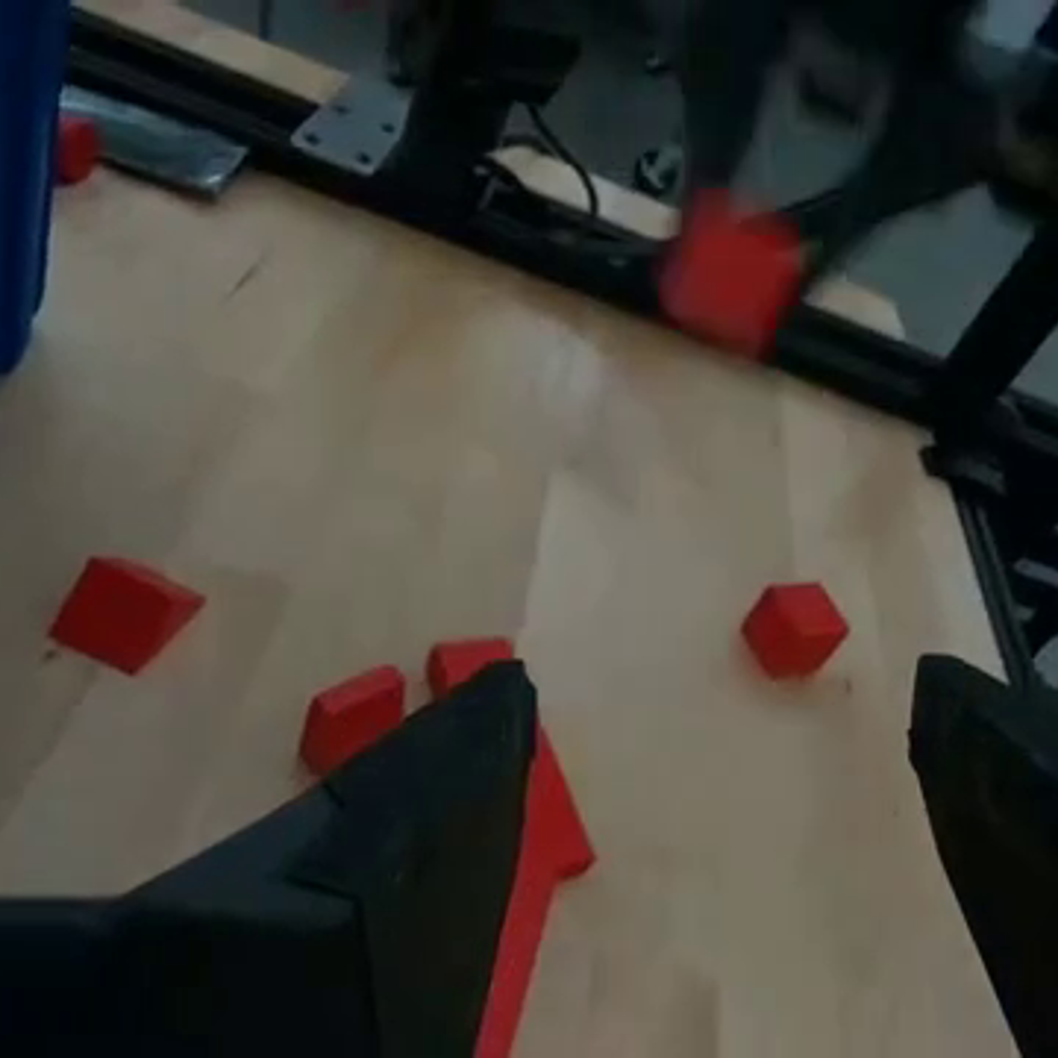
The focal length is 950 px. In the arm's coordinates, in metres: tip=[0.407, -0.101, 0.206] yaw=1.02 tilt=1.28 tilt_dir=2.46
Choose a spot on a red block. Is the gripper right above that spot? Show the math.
Red block: pixel (127, 606)
Where the gripper would land: below the image
Gap right in the image ≈ -0.113 m
Gap up in the image ≈ 0.151 m
Image right, in the arm's axes = (cos(yaw), sin(yaw)) = (cos(1.02), sin(1.02)) = (0.523, 0.852)
Image up, in the arm's axes = (-sin(yaw), cos(yaw)) = (-0.852, 0.523)
Move = gap right × image right + gap up × image up = -0.113 × (0.523, 0.852) + 0.151 × (-0.852, 0.523) = (-0.188, -0.017) m
New position = tip + move = (0.407, -0.101) + (-0.188, -0.017) = (0.219, -0.118) m
Distance to move = √((-0.188)² + (-0.017)²) = 0.189 m
Lined up (within 0.02 m)? 0.189 ≥ 0.02, so no
